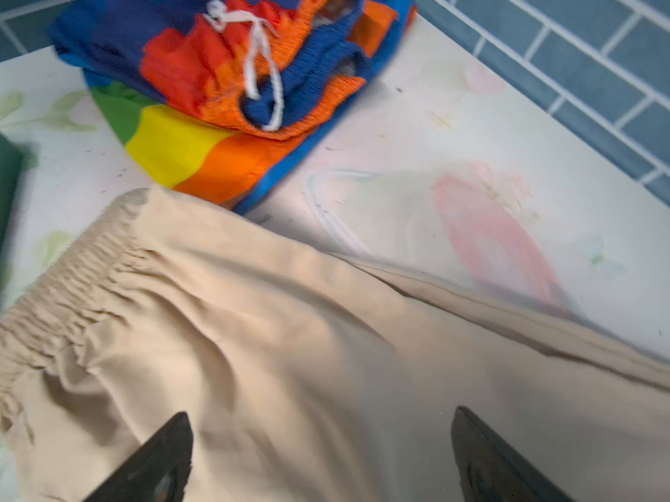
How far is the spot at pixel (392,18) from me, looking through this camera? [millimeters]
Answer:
Approximately 334 millimeters.
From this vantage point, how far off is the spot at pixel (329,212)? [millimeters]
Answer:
Approximately 257 millimeters.
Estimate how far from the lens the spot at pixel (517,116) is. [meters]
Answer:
Approximately 0.342 meters.
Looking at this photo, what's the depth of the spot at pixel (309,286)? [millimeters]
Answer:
Approximately 209 millimeters.
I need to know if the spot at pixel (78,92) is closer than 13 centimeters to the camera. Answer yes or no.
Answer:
No.
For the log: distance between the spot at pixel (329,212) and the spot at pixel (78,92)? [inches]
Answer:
Approximately 11.3 inches.
